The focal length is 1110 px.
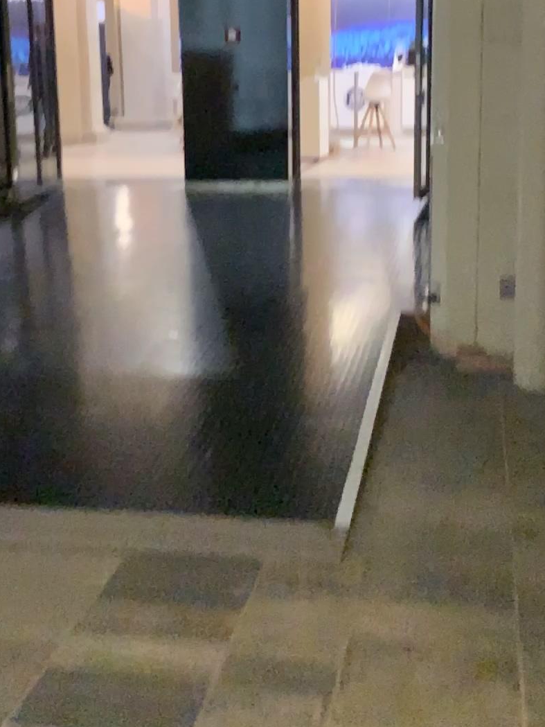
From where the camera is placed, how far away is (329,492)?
3791 millimetres

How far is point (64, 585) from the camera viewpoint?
10.9 ft

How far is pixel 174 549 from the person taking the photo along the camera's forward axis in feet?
11.6

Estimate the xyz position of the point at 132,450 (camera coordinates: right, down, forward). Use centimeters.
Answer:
(-52, 32, 418)

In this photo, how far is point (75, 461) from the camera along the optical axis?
4.15 metres

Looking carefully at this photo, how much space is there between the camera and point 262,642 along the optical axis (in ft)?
9.86

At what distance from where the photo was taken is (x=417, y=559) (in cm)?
355

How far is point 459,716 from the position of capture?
2.76 m

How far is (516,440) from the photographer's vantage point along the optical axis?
4547 mm

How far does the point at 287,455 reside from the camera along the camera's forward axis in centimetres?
407

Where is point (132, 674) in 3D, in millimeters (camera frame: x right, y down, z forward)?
(-350, 770, 2848)
